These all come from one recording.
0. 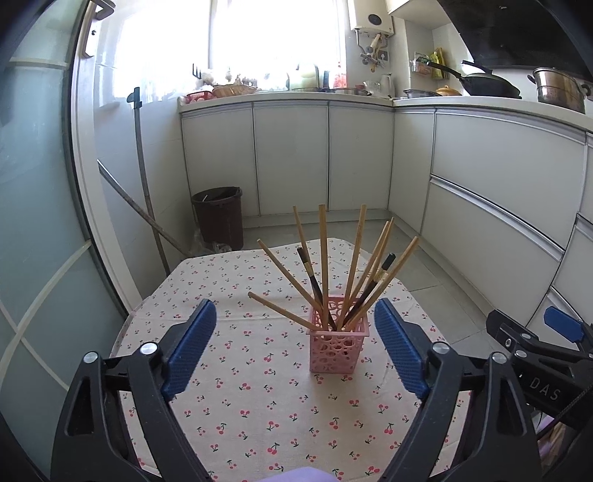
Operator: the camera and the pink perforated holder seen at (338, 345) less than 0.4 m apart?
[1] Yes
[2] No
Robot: 1
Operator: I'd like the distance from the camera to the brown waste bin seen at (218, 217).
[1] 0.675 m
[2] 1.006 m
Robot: 2
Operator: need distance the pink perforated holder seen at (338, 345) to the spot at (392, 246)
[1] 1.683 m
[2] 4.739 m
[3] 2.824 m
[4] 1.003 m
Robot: 4
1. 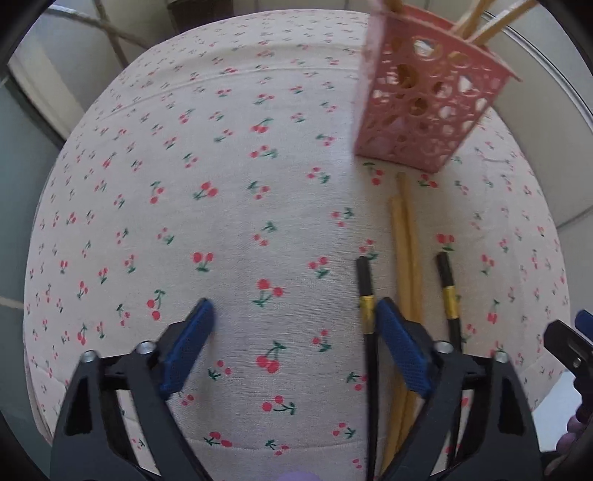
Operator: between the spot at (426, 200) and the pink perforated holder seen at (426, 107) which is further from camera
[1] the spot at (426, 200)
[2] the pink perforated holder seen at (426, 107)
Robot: 1
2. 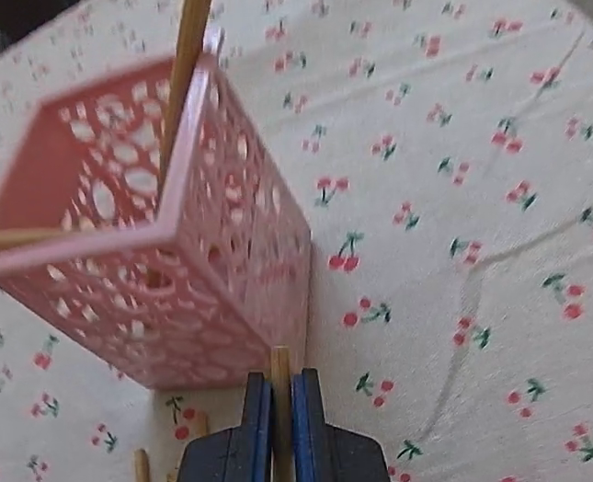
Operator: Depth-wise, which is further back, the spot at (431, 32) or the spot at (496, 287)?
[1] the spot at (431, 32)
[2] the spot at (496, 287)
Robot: 1
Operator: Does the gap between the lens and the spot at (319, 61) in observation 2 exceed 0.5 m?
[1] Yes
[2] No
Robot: 2
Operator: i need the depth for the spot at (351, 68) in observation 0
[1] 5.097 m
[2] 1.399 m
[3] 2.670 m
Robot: 2
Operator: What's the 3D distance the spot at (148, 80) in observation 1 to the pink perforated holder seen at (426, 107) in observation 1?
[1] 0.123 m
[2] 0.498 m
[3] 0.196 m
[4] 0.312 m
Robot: 4
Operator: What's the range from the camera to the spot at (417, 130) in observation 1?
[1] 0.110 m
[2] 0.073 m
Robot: 1
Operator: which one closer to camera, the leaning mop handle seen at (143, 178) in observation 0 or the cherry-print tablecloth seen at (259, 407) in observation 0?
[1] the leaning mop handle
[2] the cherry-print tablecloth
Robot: 2
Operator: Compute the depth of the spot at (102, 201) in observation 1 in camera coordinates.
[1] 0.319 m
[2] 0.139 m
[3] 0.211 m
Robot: 2
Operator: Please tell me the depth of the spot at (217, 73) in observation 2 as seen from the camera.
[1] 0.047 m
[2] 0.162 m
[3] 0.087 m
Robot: 2
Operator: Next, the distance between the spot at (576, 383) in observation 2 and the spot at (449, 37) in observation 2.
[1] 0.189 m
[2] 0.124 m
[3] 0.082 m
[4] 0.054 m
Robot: 1
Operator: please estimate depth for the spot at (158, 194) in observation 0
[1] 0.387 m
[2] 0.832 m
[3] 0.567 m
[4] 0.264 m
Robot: 2
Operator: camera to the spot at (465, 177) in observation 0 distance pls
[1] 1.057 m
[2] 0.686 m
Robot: 2
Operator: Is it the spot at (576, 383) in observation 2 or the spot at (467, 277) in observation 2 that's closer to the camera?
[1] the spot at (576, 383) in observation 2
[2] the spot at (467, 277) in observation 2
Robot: 1
